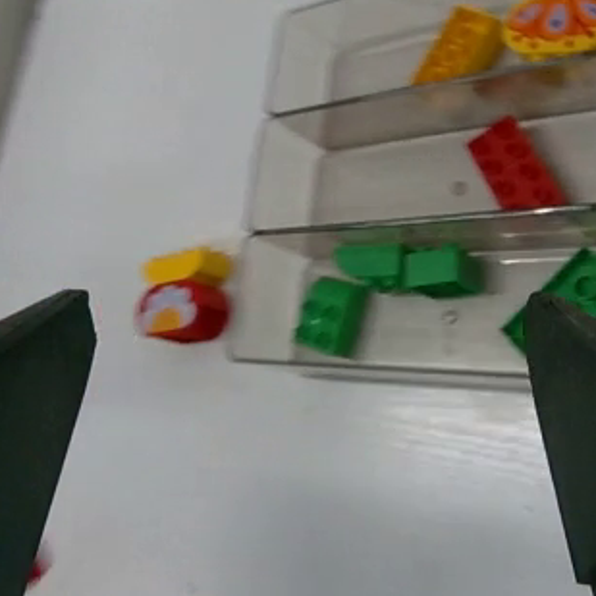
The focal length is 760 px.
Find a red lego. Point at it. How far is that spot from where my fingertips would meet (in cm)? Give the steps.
Where the fingertips would meet: at (305, 312), depth ≈ 14.9 cm
Red lego: at (517, 176), depth ≈ 41.6 cm
Ahead = object depth - fingertip depth = 41.6 - 14.9 = 26.7 cm
Right of the fingertips ≈ 10.6 cm
Down from the fingertips ≈ -4.0 cm
Distance = √(ahead² + right² + down²) = √(26.7² + 10.6² + (-4.0)²) = 29.0 cm
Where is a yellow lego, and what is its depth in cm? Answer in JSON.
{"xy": [205, 267], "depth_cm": 52.9}
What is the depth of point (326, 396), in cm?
46.8
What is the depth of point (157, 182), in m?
0.633
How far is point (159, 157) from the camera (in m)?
0.642
